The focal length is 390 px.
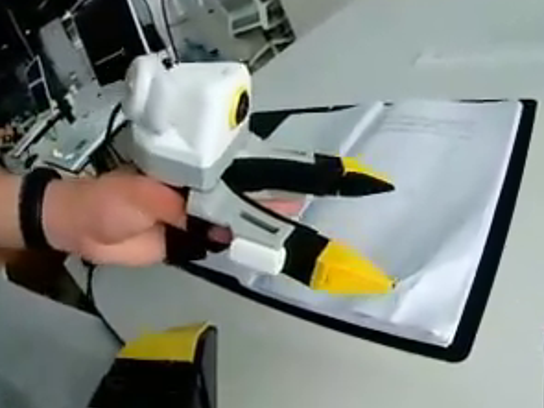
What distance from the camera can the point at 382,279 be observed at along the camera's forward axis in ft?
0.722

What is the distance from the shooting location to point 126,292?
0.469 m

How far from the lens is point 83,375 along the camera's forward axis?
36.6 centimetres

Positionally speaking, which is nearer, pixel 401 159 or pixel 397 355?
pixel 397 355

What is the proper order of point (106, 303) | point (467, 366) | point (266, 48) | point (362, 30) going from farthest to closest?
point (266, 48) → point (362, 30) → point (106, 303) → point (467, 366)

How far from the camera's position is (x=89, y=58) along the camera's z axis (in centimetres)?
86.6

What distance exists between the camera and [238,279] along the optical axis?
37.9cm

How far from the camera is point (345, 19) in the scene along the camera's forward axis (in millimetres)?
955

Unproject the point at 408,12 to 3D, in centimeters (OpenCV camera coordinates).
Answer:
(30.2, -44.9, 78.8)

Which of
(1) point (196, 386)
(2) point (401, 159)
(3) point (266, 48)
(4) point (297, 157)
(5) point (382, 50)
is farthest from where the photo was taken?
(3) point (266, 48)

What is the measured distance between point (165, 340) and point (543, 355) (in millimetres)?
222

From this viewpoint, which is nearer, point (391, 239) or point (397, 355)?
point (397, 355)

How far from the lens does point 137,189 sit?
0.801ft

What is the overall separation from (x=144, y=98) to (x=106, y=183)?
74 mm

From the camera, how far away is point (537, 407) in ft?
0.547

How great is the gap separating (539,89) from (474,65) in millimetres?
128

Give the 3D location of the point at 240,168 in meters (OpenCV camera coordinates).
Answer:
(-0.022, -0.024, 0.273)

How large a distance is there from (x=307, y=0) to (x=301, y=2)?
62 millimetres

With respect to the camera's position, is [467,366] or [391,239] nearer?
[467,366]

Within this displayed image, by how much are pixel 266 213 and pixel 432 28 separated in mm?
614

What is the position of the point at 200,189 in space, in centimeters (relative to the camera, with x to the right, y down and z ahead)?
(-4.4, -0.8, 23.4)

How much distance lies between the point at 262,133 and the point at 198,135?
1.318ft

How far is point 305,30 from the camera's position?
2.985 meters
